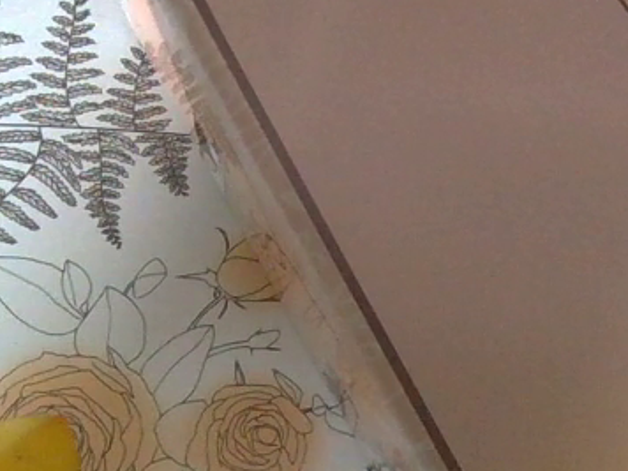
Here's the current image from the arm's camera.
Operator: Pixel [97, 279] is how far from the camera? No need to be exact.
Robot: 166 mm
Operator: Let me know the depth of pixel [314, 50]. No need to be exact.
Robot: 94 mm
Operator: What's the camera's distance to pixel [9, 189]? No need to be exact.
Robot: 167 mm
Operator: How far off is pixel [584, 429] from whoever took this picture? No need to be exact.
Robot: 87 mm
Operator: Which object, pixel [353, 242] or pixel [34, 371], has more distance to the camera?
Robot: pixel [34, 371]
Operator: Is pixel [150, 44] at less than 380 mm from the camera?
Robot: yes
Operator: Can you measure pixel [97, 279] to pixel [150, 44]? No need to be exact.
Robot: 59 mm
